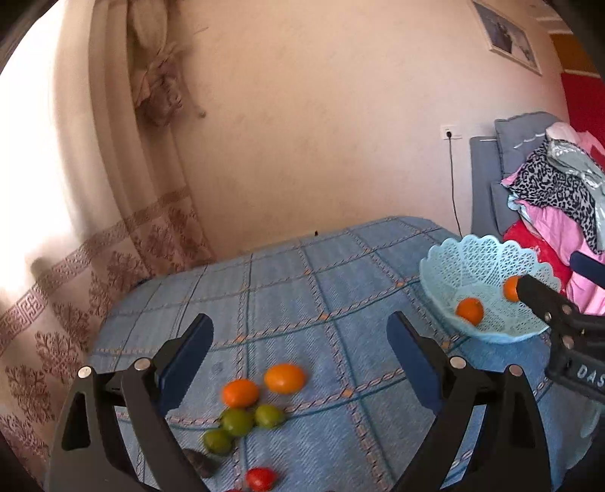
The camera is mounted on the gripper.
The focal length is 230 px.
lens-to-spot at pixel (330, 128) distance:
1028 millimeters
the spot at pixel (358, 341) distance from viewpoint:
268 millimeters
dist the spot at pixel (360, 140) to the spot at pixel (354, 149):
63 millimeters
